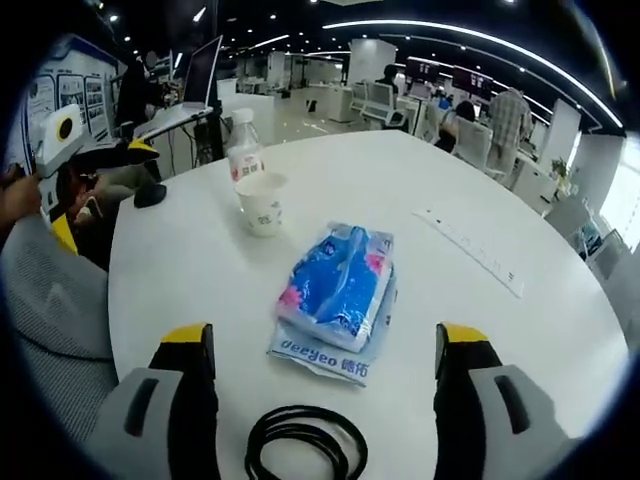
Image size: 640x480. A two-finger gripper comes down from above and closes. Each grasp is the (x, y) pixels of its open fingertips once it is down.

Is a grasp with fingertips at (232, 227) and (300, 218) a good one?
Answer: No

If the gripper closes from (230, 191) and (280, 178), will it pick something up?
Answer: No

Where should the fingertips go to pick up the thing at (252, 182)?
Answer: [[234, 205], [293, 196]]

